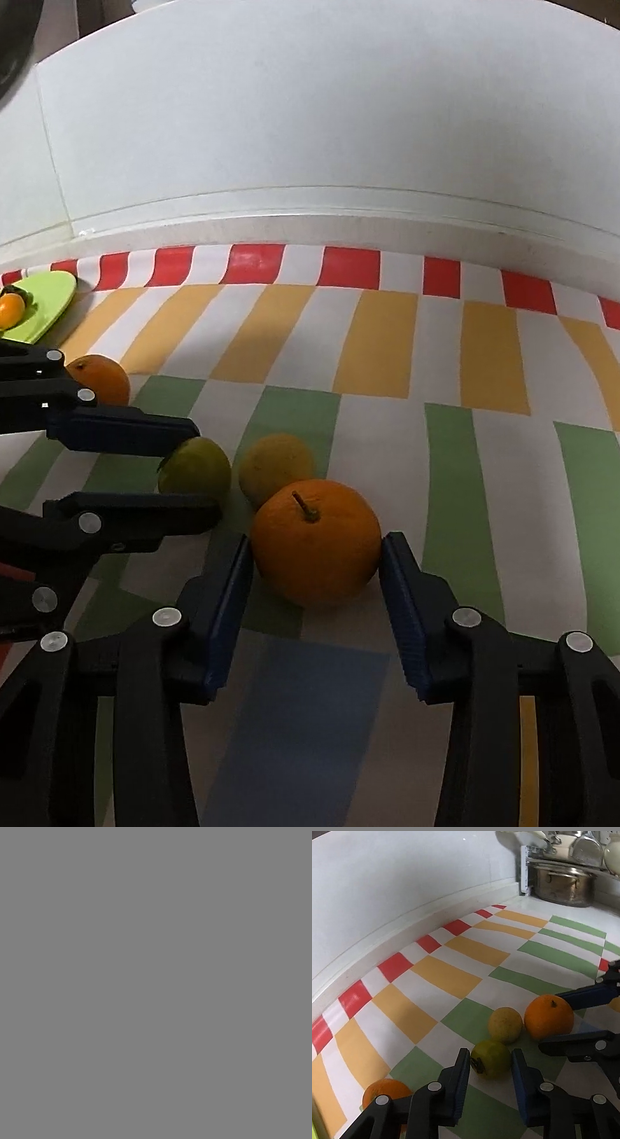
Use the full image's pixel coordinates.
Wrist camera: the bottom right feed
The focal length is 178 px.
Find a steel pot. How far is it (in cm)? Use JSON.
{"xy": [563, 887], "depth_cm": 36.0}
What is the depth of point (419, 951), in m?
0.249
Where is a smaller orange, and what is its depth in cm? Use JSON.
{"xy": [386, 1091], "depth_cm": 9.2}
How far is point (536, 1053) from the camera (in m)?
0.138
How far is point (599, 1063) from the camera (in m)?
0.087
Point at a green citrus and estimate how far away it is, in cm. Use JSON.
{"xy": [490, 1062], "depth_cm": 11.0}
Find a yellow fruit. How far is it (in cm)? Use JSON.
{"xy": [505, 1024], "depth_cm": 13.3}
